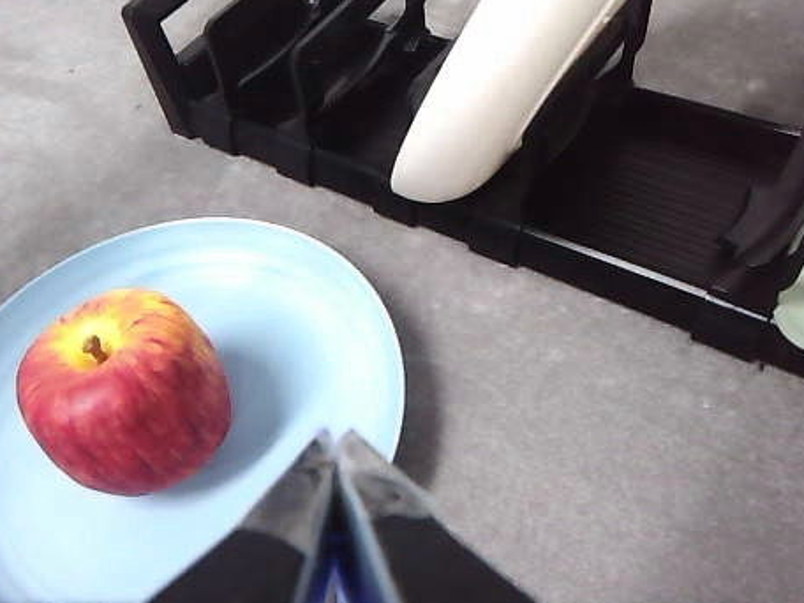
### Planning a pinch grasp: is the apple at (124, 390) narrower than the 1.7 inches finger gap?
no

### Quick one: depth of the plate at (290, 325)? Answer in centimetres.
The plate at (290, 325) sits about 34.8 centimetres away.

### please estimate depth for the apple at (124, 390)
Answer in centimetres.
The camera is 26.3 centimetres from the apple at (124, 390).

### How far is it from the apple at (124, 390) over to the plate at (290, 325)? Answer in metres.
About 0.101 metres.

